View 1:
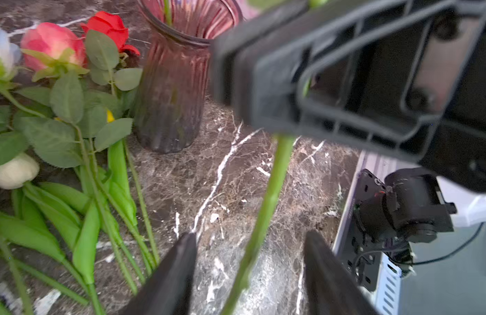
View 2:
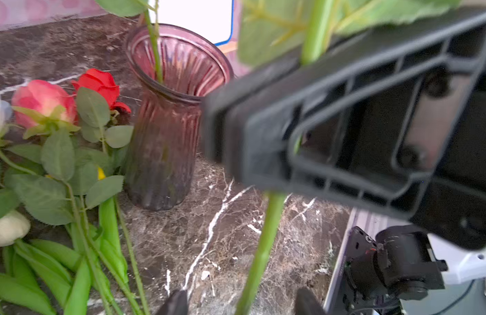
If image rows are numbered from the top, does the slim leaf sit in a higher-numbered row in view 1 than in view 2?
no

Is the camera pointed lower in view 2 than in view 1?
no

